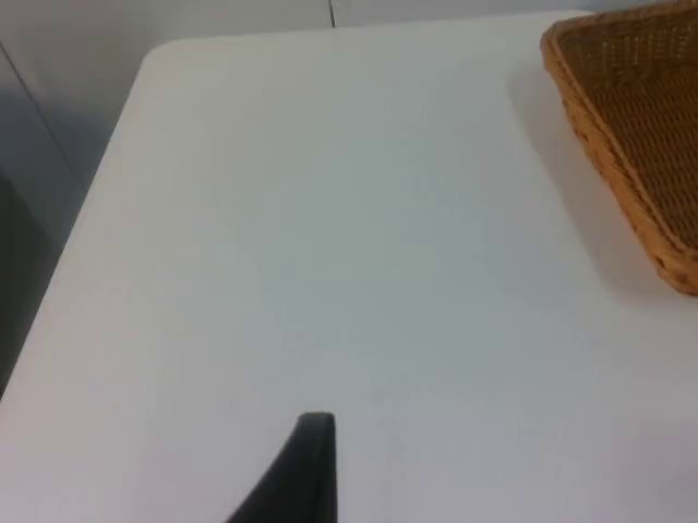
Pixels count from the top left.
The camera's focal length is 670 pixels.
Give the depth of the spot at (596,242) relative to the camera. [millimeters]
519 mm.

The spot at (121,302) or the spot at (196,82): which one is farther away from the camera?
The spot at (196,82).

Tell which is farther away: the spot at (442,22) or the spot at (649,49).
The spot at (442,22).

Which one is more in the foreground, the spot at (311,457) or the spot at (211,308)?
The spot at (311,457).

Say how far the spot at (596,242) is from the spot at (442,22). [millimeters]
347 mm.

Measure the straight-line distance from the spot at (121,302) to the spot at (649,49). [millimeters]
507 mm.

